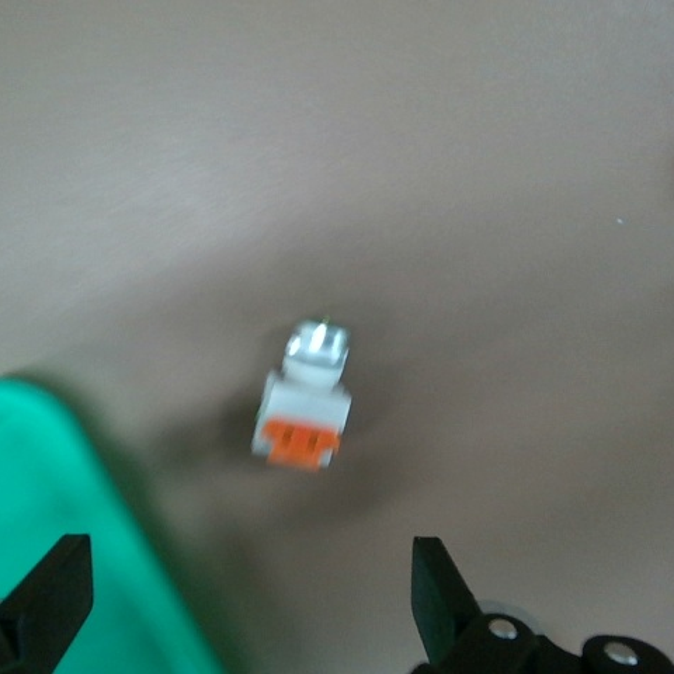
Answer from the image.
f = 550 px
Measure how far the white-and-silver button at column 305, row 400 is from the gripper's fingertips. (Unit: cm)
9.4
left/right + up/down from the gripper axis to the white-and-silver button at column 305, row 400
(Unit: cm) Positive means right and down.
(1.8, -2.8)
